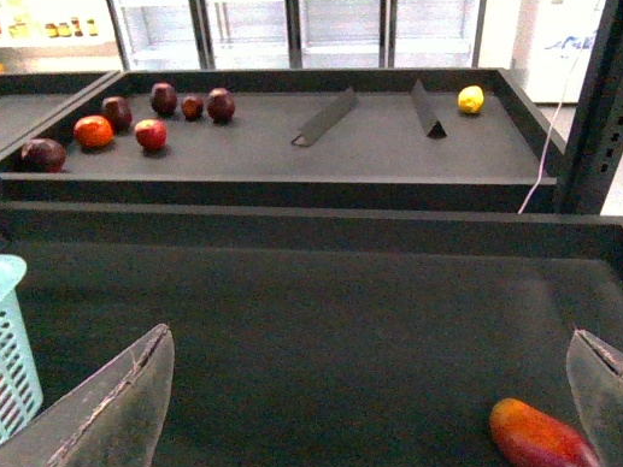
### Locate an orange-red oblong fruit and estimate the distance from the camera (cm).
column 546, row 450, 45.1 cm

### How much distance separates the camera from the spot at column 483, row 290? I need it in cm. Just the number.
72.3

